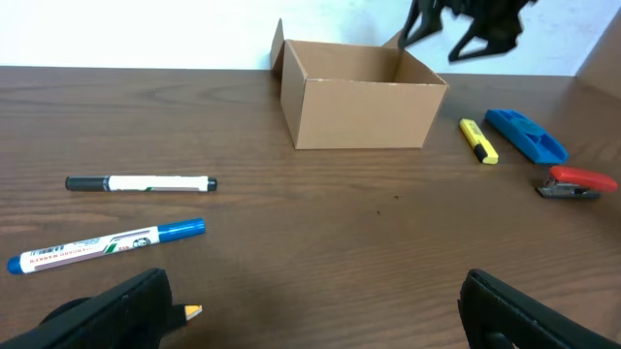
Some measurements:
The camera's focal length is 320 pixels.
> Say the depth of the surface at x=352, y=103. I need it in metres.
Approximately 0.384 m.
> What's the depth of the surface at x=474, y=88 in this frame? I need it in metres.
Looks like 0.697 m.
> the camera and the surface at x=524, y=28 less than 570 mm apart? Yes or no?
No.
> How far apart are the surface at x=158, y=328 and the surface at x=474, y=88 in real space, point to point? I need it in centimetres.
Roughly 76.6 cm in a straight line.
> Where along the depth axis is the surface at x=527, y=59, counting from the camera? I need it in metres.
Somewhere near 0.796 m.
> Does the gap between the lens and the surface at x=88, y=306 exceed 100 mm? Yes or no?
No.
